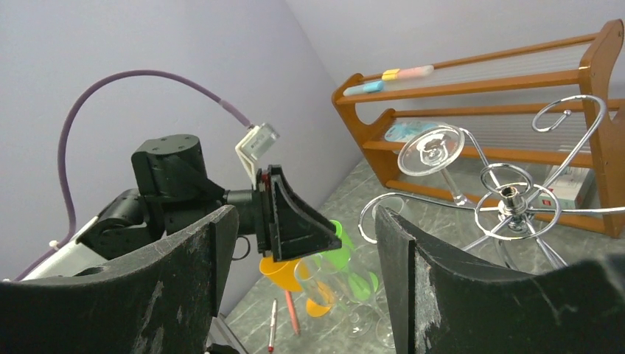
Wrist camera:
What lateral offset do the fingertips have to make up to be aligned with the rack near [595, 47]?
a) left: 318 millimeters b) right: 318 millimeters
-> b) right: 318 millimeters
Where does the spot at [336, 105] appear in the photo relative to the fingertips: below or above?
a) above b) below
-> a) above
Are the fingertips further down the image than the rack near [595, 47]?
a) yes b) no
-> a) yes
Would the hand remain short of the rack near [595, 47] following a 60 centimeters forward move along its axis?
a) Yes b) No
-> b) No
